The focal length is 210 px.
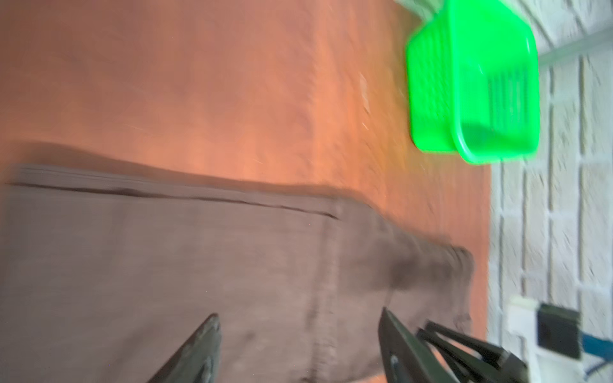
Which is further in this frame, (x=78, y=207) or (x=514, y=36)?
(x=514, y=36)

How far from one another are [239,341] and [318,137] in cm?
27.1

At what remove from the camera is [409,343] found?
0.072m

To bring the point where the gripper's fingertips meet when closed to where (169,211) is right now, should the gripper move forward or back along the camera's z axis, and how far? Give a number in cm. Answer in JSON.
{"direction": "forward", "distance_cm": 12.7}

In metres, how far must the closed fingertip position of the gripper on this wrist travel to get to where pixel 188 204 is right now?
0.187

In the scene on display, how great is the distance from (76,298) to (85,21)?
0.754ft

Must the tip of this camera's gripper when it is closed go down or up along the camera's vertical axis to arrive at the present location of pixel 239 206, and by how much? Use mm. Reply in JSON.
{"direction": "up", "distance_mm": 41}

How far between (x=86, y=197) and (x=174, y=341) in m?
0.156

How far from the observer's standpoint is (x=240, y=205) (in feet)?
0.847

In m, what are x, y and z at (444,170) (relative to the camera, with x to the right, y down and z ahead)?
(0.332, -0.059, 0.499)

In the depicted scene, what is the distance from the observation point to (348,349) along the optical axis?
33.2 cm

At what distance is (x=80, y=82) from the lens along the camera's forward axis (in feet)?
0.624

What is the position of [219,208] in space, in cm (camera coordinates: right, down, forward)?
(-9.4, 1.2, 24.6)

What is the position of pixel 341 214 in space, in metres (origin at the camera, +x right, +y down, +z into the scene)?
(0.062, 0.025, 0.336)

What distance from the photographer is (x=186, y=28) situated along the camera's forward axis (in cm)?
23.2

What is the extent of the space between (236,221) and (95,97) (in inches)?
6.63

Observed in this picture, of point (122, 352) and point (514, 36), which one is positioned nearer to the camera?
point (122, 352)

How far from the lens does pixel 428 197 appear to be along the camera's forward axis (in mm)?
465

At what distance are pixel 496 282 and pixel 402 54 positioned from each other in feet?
2.147

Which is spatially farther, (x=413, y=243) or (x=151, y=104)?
(x=413, y=243)

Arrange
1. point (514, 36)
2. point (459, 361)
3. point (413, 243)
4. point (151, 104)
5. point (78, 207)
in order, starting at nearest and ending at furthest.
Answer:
point (78, 207) → point (151, 104) → point (459, 361) → point (413, 243) → point (514, 36)

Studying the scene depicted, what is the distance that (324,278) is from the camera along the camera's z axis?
317mm

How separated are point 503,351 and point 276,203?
0.959 feet

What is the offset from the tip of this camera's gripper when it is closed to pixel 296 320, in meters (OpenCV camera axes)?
(-0.006, 0.105, 0.199)

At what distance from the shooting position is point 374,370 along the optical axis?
35.6 cm

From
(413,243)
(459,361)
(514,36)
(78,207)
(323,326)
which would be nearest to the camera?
(78,207)

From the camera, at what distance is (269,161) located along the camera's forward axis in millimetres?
279
